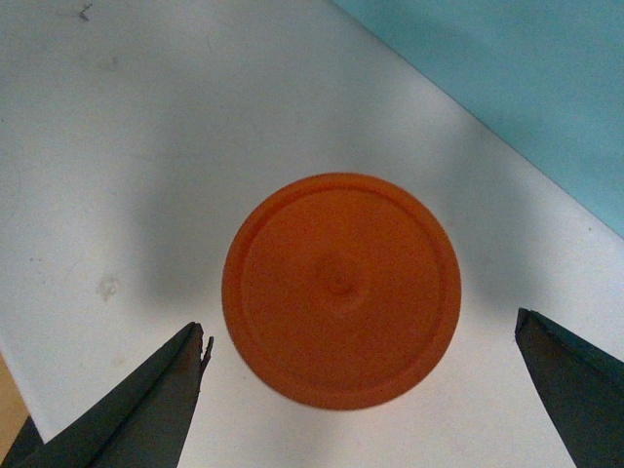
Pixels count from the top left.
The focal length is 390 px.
camera range to the orange cylinder located at <342, 289> (inches) = 2.9
camera range to the blue box located at <526, 78> (inches) = 5.1
camera range to point <390, 451> (inches) = 5.4
camera range to point <491, 152> (inches) = 6.5
camera range to point <284, 30> (inches) = 7.5
camera range to point <127, 394> (inches) = 2.9
viewer distance to point <538, 127> (inches) = 5.5
